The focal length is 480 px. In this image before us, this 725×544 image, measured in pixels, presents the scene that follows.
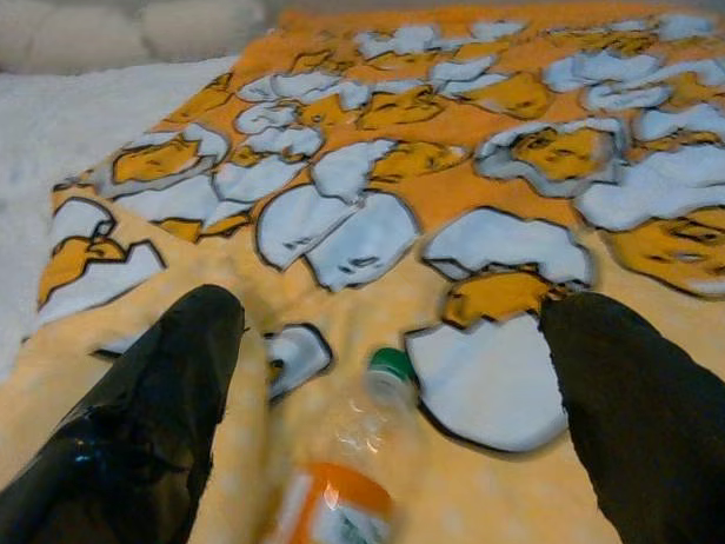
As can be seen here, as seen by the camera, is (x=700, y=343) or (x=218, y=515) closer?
(x=218, y=515)

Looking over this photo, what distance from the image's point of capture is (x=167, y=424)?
0.216ft

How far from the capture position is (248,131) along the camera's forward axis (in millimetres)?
640

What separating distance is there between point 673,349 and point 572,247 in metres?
0.32

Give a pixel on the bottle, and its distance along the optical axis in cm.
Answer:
(340, 486), 20.5 cm

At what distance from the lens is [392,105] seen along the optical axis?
65.9 centimetres

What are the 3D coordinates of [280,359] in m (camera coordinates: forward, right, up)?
(0.303, -0.052, -0.056)

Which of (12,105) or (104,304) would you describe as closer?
(104,304)

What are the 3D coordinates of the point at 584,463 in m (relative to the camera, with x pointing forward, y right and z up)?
(0.088, 0.040, -0.035)

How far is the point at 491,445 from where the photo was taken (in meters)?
0.25

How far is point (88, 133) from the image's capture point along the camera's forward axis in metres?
0.73

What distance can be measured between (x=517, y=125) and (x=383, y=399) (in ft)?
1.37

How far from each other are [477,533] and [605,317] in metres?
0.17

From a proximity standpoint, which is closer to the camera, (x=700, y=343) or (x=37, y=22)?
(x=700, y=343)

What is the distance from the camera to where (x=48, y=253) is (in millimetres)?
465

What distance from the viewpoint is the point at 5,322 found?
0.39 m

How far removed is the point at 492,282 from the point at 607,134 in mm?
284

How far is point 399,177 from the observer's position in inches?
19.55
